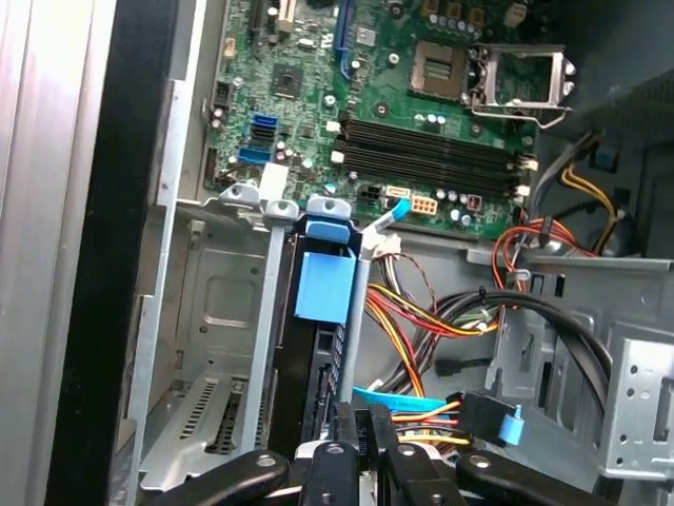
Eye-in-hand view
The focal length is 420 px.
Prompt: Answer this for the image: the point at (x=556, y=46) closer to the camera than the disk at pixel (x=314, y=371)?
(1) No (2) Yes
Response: (1)

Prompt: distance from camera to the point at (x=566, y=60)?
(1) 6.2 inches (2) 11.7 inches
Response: (2)

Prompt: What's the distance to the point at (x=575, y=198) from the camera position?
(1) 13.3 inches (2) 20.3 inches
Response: (1)

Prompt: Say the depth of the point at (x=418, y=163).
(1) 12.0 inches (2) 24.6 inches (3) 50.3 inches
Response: (1)

